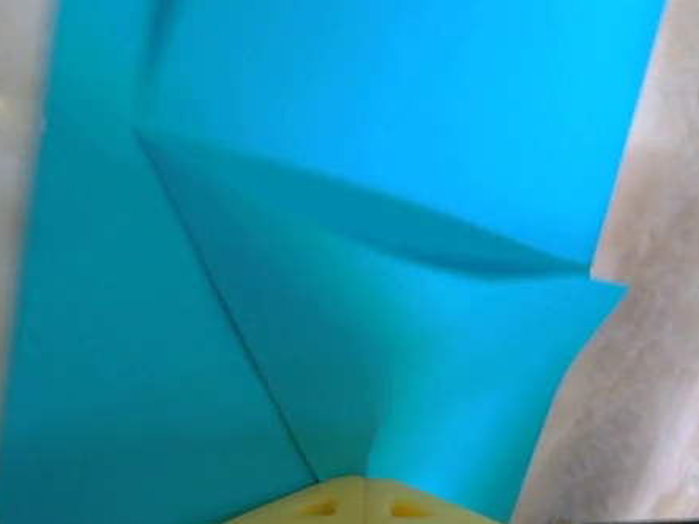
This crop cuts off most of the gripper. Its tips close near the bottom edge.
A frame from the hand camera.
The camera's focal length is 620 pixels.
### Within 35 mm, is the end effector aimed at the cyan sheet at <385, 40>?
No.

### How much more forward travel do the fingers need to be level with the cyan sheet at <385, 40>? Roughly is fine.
Around 1 cm.

